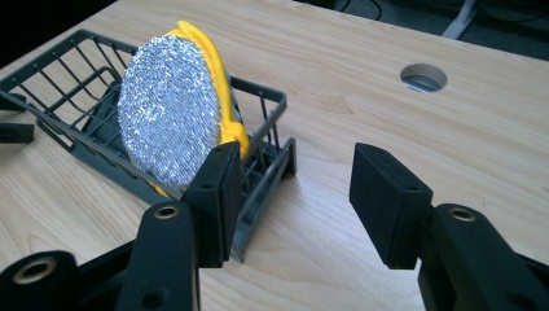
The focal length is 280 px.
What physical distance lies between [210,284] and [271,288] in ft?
0.16

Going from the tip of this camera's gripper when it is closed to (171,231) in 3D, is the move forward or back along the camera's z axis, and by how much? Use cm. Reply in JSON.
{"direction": "back", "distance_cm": 5.0}

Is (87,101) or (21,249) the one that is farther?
(87,101)

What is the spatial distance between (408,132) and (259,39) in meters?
0.24

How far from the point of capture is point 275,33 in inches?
15.96

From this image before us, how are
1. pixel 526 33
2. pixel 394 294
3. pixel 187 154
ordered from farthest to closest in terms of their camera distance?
1. pixel 526 33
2. pixel 394 294
3. pixel 187 154

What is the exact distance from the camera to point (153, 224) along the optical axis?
6.5 cm

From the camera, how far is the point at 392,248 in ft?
0.26

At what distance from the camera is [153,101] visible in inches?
7.47

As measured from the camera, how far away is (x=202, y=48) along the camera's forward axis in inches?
6.95

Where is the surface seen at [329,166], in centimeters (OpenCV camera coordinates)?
(5.3, 1.1, 26.8)

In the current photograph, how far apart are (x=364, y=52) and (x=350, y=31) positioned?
0.05 metres

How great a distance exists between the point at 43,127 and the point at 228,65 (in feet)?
0.70

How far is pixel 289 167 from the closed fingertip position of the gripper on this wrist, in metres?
0.15

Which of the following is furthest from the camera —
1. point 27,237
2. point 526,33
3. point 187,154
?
point 526,33

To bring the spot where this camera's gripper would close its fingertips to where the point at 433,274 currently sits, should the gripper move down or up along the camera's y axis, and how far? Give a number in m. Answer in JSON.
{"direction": "down", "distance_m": 0.023}

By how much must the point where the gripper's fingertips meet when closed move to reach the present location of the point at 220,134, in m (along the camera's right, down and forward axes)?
(-0.040, -0.019, 0.053)

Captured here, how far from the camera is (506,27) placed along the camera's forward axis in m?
1.32

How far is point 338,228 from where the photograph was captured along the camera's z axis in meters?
0.23

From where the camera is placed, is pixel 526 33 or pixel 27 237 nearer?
pixel 27 237

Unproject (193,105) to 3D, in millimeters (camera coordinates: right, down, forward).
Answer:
(-50, -31, 174)

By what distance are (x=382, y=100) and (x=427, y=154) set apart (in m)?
0.08

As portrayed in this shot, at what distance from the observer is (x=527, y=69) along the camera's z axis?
31.0 centimetres

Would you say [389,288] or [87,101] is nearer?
[389,288]

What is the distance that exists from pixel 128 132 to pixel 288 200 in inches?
5.50

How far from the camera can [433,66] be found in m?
0.33

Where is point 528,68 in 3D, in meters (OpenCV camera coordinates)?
(0.284, -0.097, 0.312)
